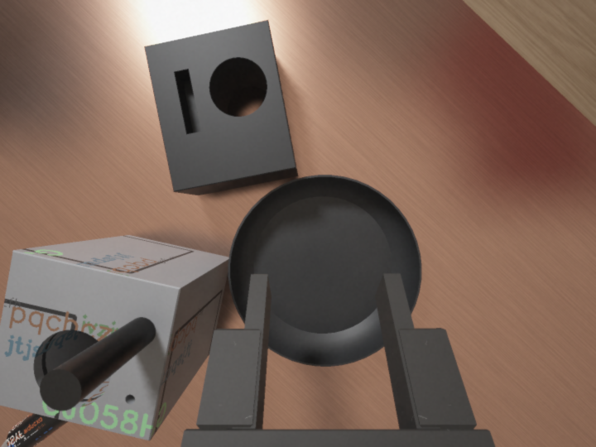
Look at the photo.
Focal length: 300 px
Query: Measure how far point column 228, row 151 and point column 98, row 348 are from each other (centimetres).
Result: 10
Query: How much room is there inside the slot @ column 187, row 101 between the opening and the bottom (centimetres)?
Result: 1
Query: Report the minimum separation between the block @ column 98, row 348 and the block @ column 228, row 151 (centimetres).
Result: 4
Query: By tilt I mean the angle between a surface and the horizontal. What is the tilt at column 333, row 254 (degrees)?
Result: 0
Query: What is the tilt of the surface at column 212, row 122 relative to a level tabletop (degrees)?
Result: 0
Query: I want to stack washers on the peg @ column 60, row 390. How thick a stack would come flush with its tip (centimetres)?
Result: 4
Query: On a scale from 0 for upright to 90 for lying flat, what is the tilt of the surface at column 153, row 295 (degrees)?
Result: 90
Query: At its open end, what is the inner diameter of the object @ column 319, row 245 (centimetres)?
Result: 11
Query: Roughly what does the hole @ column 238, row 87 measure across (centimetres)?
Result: 3
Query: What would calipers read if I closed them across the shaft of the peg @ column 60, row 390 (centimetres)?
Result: 1
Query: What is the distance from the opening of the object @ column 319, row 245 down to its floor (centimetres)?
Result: 2
